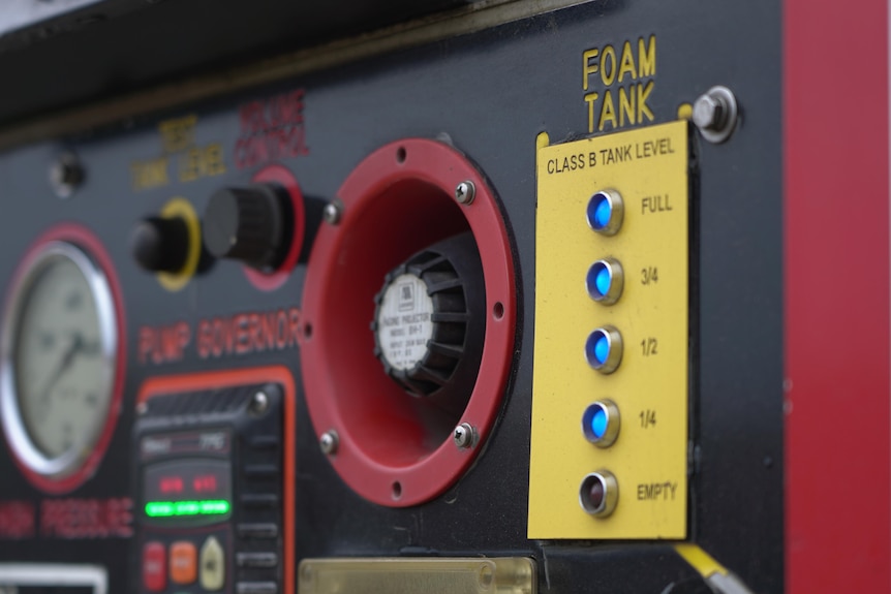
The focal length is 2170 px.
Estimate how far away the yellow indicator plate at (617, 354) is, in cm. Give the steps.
Opposite edges: (609, 134), (607, 538)
True span ≈ 12.9 cm
Span in pixels = sqrt((609 - 607)^2 + (538 - 134)^2) = 404 px
Depth = focal length * true span / span in pixels = 2170 * 12.9 / 404 = 69.3 cm
